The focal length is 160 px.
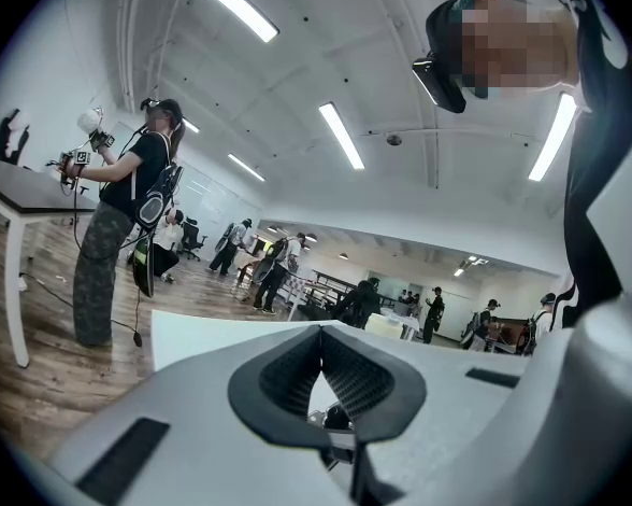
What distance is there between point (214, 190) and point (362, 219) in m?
4.248

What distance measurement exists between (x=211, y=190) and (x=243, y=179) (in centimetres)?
109.9

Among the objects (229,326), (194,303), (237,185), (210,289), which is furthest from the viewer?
(237,185)

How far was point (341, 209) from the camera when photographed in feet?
12.639

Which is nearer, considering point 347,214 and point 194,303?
point 194,303

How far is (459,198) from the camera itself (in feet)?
7.819

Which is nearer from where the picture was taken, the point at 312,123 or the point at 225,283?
the point at 312,123

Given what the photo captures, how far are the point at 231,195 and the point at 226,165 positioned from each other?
940 millimetres

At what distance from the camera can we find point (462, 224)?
2.300 metres

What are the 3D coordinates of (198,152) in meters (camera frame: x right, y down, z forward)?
(-3.255, -2.732, 3.442)

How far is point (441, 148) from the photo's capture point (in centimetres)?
186.2

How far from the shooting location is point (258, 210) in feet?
17.979

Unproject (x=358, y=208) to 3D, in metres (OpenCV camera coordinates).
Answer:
(0.982, -1.036, 3.595)

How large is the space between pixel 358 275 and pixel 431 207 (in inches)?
112.87

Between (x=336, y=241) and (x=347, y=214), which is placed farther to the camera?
(x=336, y=241)

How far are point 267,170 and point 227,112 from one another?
2.270m

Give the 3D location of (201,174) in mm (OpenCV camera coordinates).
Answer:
(-3230, -2164, 3742)

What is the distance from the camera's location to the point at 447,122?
144.8 centimetres

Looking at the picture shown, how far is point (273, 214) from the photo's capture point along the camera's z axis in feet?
17.421

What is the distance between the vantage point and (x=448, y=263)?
3943 millimetres

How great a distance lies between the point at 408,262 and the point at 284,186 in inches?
188.39

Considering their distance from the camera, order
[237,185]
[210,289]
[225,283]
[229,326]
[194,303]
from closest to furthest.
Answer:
[229,326] < [194,303] < [210,289] < [225,283] < [237,185]

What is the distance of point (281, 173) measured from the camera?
16.012 ft
